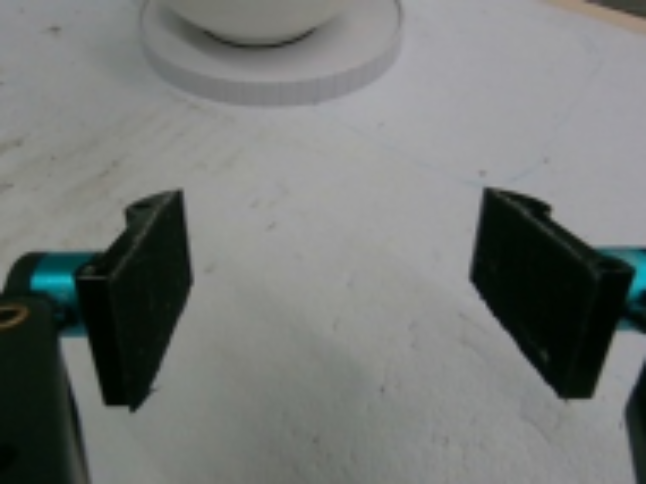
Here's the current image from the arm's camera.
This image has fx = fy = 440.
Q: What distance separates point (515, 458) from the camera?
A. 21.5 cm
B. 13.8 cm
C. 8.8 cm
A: B.
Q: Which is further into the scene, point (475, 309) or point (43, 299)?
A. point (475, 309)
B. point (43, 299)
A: A.
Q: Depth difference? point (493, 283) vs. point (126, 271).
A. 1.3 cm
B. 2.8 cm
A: B.
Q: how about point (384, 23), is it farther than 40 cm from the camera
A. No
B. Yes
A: A.
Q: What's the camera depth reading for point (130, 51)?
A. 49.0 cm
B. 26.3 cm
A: B.
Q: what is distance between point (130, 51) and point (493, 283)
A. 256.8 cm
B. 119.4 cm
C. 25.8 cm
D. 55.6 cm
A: C.
